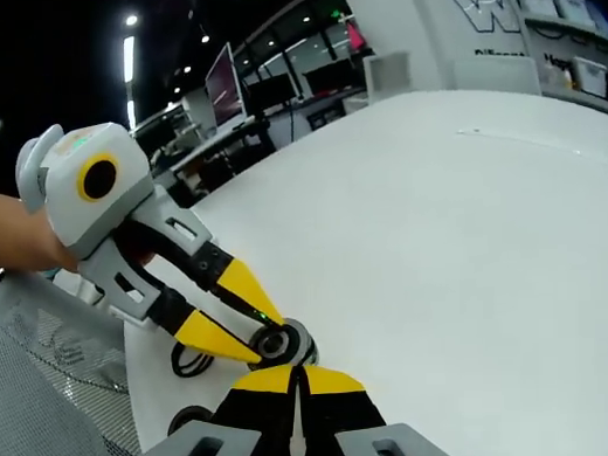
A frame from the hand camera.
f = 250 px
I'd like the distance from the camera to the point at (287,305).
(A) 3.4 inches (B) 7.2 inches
(B) 7.2 inches
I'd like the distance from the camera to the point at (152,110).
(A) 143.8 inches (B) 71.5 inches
(A) 143.8 inches
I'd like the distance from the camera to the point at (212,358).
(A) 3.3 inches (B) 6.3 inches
(B) 6.3 inches
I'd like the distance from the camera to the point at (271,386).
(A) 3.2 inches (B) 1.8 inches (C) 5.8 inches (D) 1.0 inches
(A) 3.2 inches
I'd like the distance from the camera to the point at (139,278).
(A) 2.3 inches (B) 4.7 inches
(B) 4.7 inches
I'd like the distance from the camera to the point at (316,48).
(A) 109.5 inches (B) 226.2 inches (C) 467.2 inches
(A) 109.5 inches
